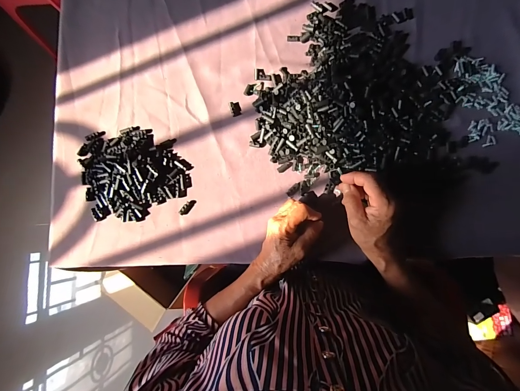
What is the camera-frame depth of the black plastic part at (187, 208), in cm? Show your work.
Edges: (193, 199), (181, 215)
Real size parallel to the image plane ≈ 3.4 cm
Apparent size = √((193 - 181)² + (215 - 199)²) = 20 px
Focal length ≈ 270 px
Depth = focal length × real size / apparent size = 270 × 3.4 / 20 = 45.9 cm
